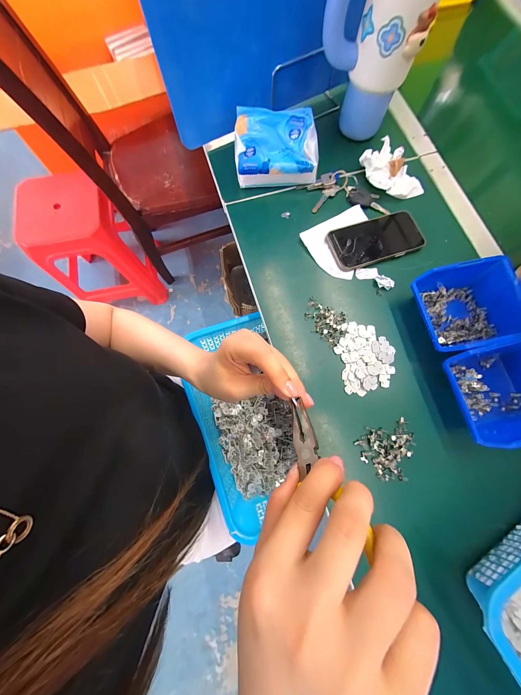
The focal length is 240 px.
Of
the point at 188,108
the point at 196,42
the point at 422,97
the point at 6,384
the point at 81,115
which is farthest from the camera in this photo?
the point at 422,97

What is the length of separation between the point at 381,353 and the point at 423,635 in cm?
31.1

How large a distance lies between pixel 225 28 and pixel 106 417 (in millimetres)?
551

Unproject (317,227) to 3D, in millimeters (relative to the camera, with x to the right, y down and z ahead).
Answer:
(101, -211, 411)

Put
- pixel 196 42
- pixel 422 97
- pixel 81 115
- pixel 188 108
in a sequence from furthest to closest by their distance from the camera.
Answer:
1. pixel 422 97
2. pixel 81 115
3. pixel 188 108
4. pixel 196 42

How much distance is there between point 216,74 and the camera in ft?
1.281

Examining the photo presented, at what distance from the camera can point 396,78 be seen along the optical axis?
369mm

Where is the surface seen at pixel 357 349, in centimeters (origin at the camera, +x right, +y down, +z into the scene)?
(15.0, 0.1, 36.4)

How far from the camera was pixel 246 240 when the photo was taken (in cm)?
40.6

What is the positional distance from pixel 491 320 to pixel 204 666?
1378mm

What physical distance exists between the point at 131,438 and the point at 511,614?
1.526 feet

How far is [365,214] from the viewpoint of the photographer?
0.419 meters

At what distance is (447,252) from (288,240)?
0.912ft

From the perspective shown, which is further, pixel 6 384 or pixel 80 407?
pixel 80 407

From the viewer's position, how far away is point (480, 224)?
17.62 inches

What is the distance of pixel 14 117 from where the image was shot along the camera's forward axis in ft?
2.510

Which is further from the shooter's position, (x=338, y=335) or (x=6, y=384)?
(x=338, y=335)

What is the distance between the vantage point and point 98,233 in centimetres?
77.9

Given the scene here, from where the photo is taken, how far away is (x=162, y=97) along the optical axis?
30.50 inches

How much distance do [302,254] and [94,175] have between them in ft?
1.921

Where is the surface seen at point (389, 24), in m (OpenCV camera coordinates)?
(0.177, -0.443, 0.316)

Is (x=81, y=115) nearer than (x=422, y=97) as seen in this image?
Yes

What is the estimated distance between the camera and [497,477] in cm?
36.1
